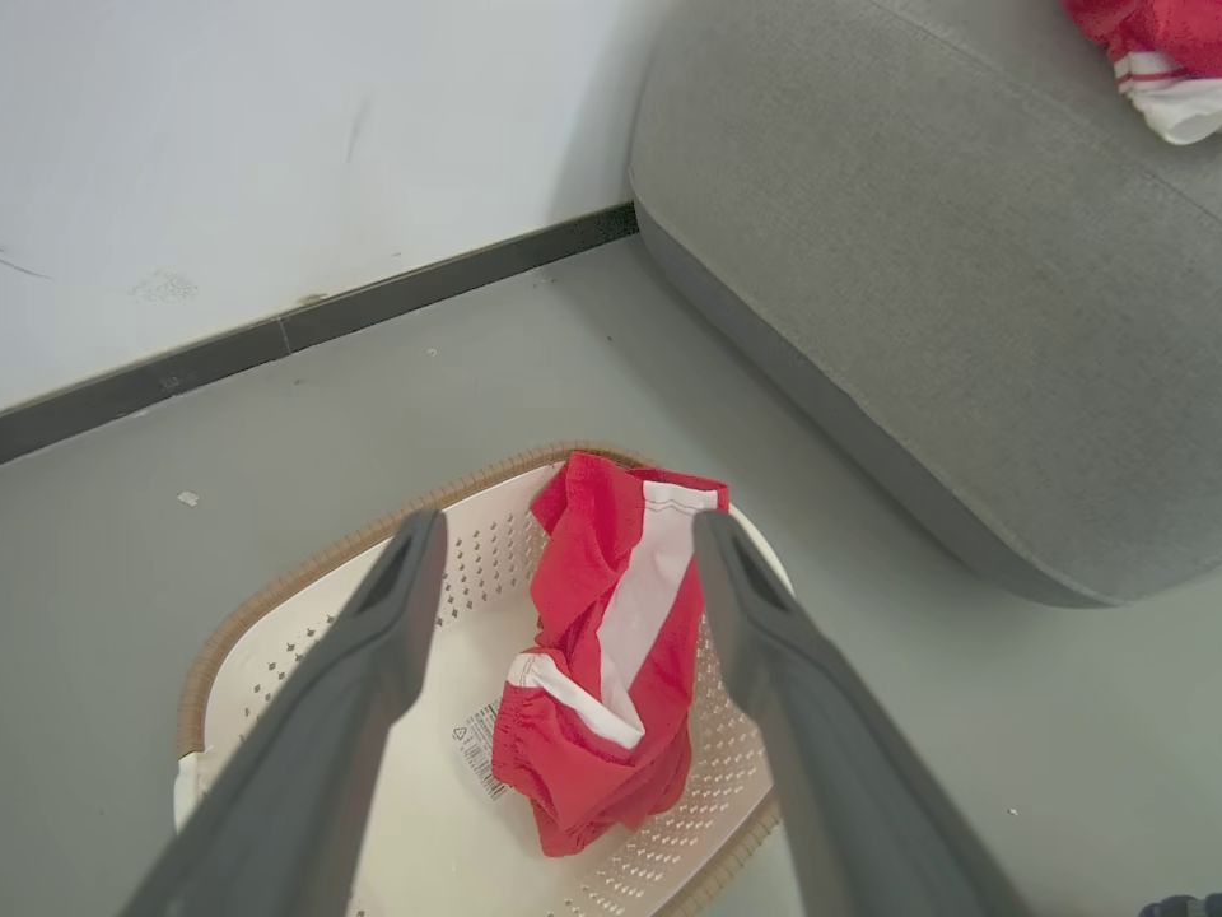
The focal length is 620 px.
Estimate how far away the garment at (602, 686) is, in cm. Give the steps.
True size ≈ 23.0 cm
Endpoints: (574, 853), (639, 470)
Size in pixels = √((639 − 574)² + (853 − 470)²) = 388 px
Distance = focal length × true size ÷ size in pixels = 620 × 23.0 ÷ 388 = 36.8 cm
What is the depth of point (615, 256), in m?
0.75
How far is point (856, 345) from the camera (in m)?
0.48
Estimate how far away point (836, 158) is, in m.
0.43
